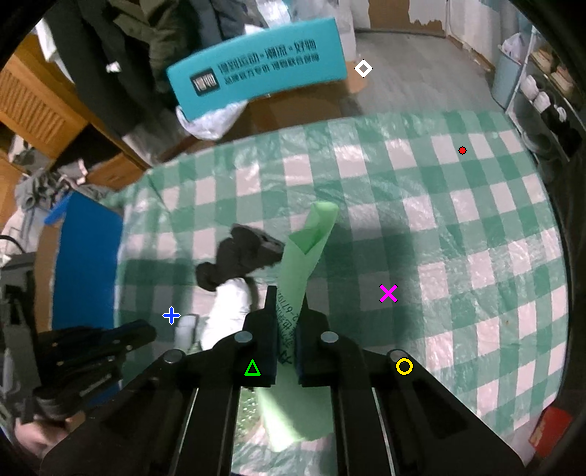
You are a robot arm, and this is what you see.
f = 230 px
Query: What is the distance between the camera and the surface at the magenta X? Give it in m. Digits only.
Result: 0.188
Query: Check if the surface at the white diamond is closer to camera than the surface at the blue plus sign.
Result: No
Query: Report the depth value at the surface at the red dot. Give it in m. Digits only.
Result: 0.189
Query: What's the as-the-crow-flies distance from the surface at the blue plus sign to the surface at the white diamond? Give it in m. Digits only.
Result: 1.151
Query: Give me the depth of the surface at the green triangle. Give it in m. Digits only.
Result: 0.068
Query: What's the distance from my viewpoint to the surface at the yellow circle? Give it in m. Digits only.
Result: 0.060
